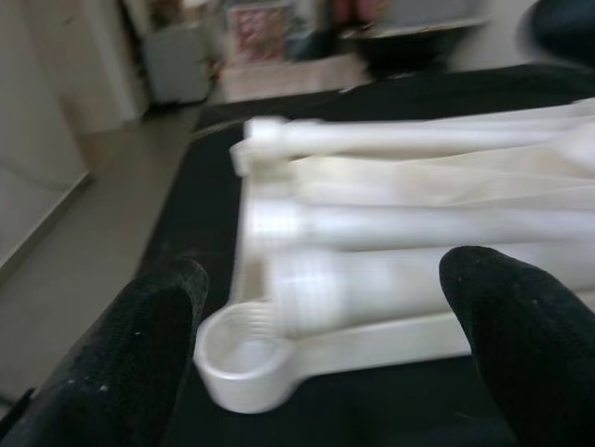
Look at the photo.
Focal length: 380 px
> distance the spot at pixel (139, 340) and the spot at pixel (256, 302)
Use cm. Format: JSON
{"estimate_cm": 15.8}
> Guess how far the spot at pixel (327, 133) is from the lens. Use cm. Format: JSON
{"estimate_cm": 40.1}
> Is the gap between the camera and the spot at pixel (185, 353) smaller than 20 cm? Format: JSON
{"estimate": true}
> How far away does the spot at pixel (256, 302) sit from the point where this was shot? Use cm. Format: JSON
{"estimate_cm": 22.2}
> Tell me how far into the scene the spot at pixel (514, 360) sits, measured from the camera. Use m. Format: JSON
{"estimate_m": 0.071}
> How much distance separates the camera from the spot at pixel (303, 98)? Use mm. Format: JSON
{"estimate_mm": 789}
